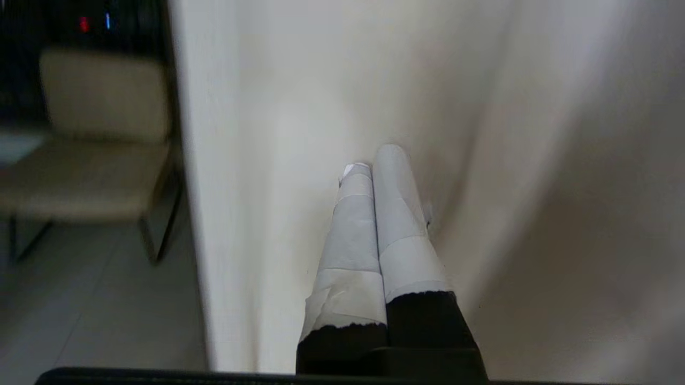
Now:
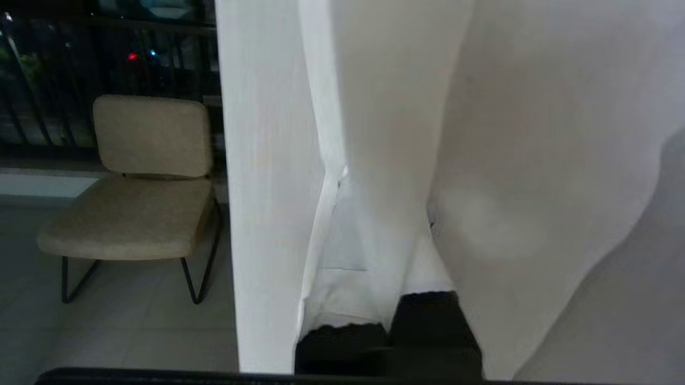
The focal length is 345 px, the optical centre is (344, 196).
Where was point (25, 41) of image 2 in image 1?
out of view
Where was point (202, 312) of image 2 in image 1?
[160, 271]
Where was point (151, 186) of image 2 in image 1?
[105, 147]
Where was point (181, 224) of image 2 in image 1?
[138, 183]
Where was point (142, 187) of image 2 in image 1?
[96, 147]
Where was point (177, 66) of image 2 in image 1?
[133, 25]
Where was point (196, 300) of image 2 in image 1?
[154, 260]
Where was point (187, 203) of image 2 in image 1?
[144, 163]
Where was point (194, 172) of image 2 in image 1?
[151, 133]
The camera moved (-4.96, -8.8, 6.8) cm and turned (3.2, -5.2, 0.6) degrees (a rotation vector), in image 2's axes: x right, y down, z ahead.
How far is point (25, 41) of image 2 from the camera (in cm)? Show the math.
Match in image 1: out of view, so can't triangulate
Depth ~ 165.9 cm
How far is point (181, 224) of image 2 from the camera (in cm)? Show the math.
Match in image 1: (138, 183)
Lens distortion: small
With the camera's turn undone = (138, 183) rotated by (-3.2, 5.2, -0.6) degrees = (178, 204)
Shift in y = 204 - 224 = -20 px
Pixels from centre = 204 - 196 = 8 px
Depth = (focal length * move down - pixels from centre * move ahead) / shift = (345 * (-8.8) - 8 * 6.8) / (-20) = (-3036 - 54.4) / (-20) = -3090.4 / (-20) = 154.5 cm
